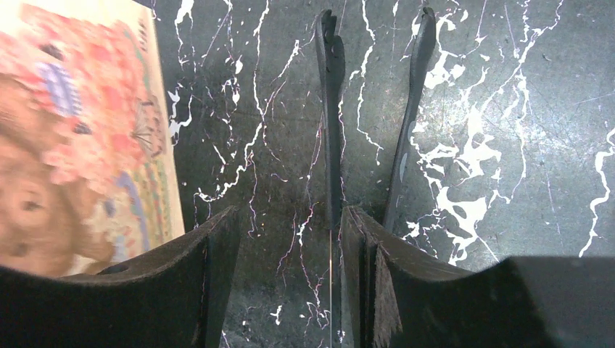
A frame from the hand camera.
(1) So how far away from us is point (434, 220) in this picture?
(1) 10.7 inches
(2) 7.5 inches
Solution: 2
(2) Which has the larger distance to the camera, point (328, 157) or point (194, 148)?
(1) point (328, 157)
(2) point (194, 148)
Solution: 2
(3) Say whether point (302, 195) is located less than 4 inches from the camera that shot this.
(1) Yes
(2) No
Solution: 2
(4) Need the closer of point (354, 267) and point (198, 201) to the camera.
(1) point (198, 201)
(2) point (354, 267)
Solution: 2
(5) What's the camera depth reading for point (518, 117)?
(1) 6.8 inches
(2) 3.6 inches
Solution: 1
